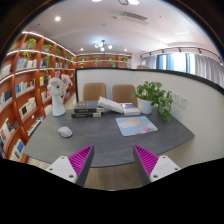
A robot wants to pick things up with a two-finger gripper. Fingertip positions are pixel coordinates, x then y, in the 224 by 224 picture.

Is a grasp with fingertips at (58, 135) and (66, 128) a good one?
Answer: Yes

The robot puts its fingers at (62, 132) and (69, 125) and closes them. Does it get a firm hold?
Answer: No

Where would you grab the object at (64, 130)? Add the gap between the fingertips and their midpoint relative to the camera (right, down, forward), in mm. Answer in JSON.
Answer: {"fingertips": [[61, 137], [71, 129]], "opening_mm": 87, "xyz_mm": [-264, 127, 449]}

